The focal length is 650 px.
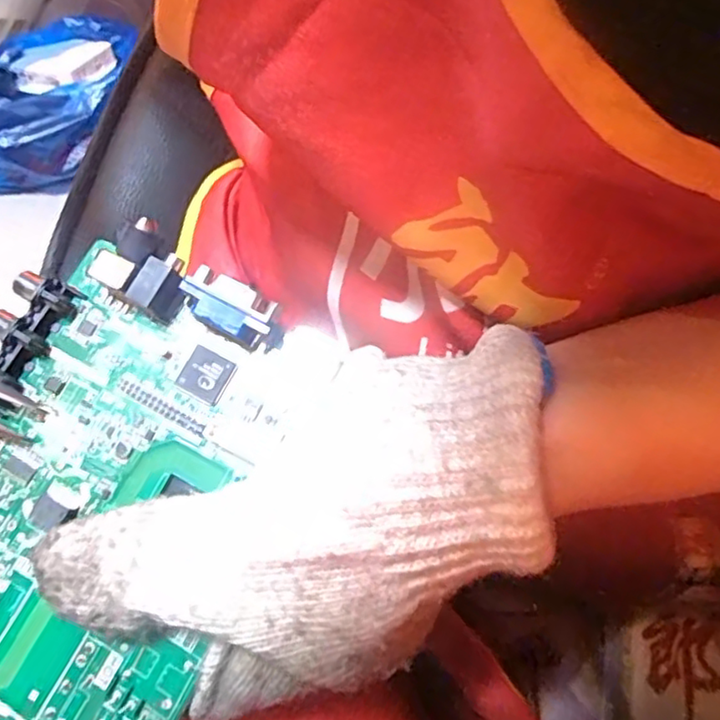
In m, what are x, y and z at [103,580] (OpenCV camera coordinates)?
(-0.066, 0.056, 0.167)

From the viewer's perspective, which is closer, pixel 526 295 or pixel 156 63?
pixel 526 295

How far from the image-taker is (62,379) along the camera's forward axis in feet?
0.637

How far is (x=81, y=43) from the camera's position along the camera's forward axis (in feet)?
3.462

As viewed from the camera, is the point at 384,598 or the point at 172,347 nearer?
the point at 384,598

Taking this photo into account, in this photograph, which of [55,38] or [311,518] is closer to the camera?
[311,518]

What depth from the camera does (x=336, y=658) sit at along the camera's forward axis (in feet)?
0.511

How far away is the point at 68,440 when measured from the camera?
0.189 metres

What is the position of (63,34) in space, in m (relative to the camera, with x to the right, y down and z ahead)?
(-0.505, -0.554, 1.052)

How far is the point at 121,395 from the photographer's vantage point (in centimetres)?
19.1

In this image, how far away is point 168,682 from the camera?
0.171 metres

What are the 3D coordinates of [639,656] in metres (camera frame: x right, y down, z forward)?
(0.109, 0.115, 0.266)

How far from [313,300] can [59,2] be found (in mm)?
1428

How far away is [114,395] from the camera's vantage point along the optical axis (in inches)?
7.55

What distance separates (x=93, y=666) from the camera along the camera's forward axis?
17.4 cm

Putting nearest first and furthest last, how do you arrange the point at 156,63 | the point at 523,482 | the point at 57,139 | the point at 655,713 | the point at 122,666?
1. the point at 523,482
2. the point at 122,666
3. the point at 655,713
4. the point at 156,63
5. the point at 57,139

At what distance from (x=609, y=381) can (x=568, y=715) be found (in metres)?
0.166

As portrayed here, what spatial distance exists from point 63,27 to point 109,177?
89.1cm

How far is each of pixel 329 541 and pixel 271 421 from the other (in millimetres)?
50

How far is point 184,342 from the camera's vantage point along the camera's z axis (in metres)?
0.194

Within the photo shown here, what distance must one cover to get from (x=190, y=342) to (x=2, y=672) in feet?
0.328

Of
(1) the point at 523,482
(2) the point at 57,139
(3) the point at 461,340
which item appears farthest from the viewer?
(2) the point at 57,139

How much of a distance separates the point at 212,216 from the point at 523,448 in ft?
0.804
